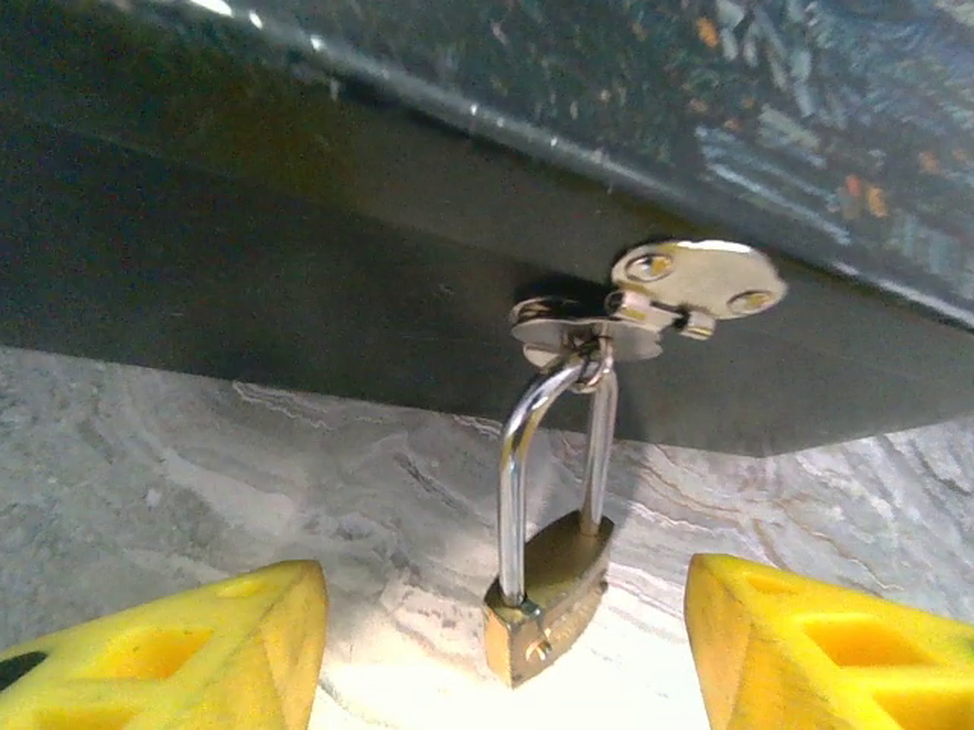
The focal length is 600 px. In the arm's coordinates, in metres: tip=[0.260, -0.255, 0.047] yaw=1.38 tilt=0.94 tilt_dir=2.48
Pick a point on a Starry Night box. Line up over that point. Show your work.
Starry Night box: at (609, 92)
Where the gripper would land: (416, 590)
Gap right in the picture ≈ -0.021 m, ignoring height (the point only appears right of the landing spot because of the viewpoint)
Gap up in the picture ≈ 0.045 m
Picture right, in the arm's axes = (cos(yaw), sin(yaw)) = (cos(1.38), sin(1.38)) = (0.190, 0.982)
Picture up, in the arm's axes = (-sin(yaw), cos(yaw)) = (-0.982, 0.190)
Move = gap right × picture right + gap up × picture up = -0.021 × (0.190, 0.982) + 0.045 × (-0.982, 0.190) = (-0.048, -0.012) m
Goal = tip + move = (0.260, -0.255) + (-0.048, -0.012) = (0.212, -0.267) m
Length of the move = √((-0.048)² + (-0.012)²) = 0.049 m
Lined up to begin with (within 0.02 m)? 0.049 ≥ 0.02, so no
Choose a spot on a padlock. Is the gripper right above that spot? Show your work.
Padlock: at (548, 601)
Where the gripper would land: (416, 590)
Gap right in the picture ≈ 0.014 m
Gap up in the picture ≈ -0.001 m
Picture right, in the arm's axes = (cos(yaw), sin(yaw)) = (cos(1.38), sin(1.38)) = (0.190, 0.982)
Picture up, in the arm's axes = (-sin(yaw), cos(yaw)) = (-0.982, 0.190)
Move = gap right × picture right + gap up × picture up = 0.014 × (0.190, 0.982) + (-0.001) × (-0.982, 0.190) = (0.004, 0.014) m
Goal = tip + move = (0.260, -0.255) + (0.004, 0.014) = (0.264, -0.241) m
Length of the move = √(0.004² + 0.014²) = 0.015 m
Lined up (within 0.02 m)? 0.015 < 0.02, so yes
